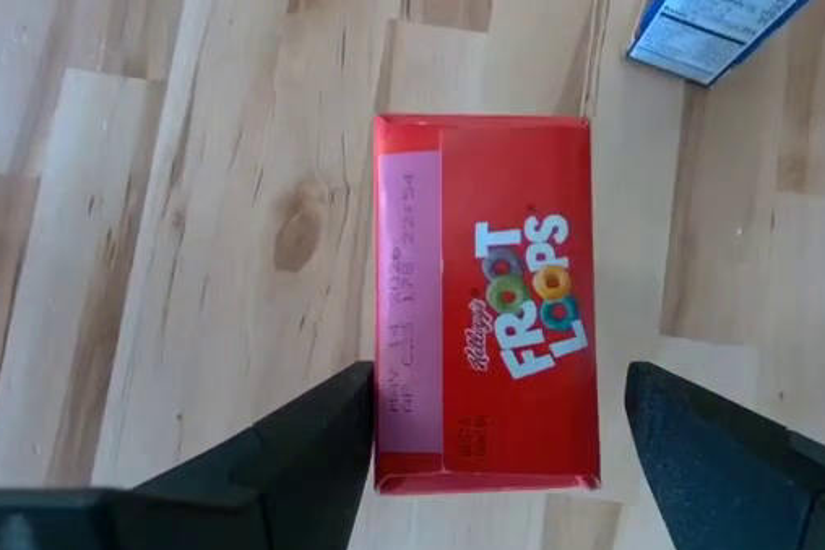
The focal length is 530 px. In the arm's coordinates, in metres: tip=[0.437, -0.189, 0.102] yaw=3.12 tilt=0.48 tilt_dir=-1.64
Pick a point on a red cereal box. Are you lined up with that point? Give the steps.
Red cereal box: at (483, 300)
Spot straight below the gripper: (510, 388)
Offset right in the image ~ -0.007 m
Offset up in the image ~ 0.016 m
Image right, in the arm's axes = (cos(yaw), sin(yaw)) = (cos(3.12), sin(3.12)) = (-1.000, 0.022)
Image up, in the arm's axes = (-sin(yaw), cos(yaw)) = (-0.022, -1.000)
Move = offset right * image right + offset up * image up = -0.007 * (-1.000, 0.022) + 0.016 * (-0.022, -1.000) = (0.007, -0.016) m
Goal = tip + move = (0.437, -0.189) + (0.007, -0.016) = (0.444, -0.205) m
Distance to move = sqrt(0.007**2 + (-0.016)**2) = 0.017 m
Lined up (within 0.02 m)? 0.017 < 0.02, so yes
